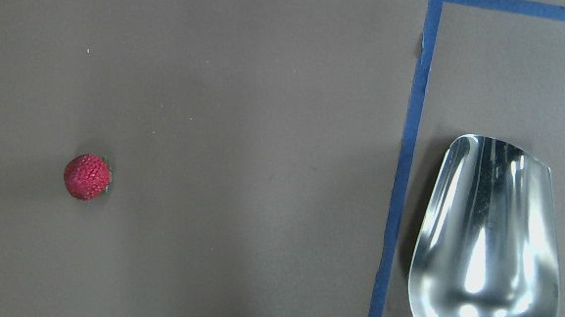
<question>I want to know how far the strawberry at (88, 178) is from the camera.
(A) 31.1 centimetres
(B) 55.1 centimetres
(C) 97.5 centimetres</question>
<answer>(A) 31.1 centimetres</answer>
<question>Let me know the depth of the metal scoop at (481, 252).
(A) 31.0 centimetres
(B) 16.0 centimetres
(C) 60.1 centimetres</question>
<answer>(A) 31.0 centimetres</answer>
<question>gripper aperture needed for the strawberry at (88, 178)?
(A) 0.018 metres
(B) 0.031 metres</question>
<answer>(B) 0.031 metres</answer>
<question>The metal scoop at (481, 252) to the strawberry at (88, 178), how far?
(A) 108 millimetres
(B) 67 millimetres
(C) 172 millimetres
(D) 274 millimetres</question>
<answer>(D) 274 millimetres</answer>
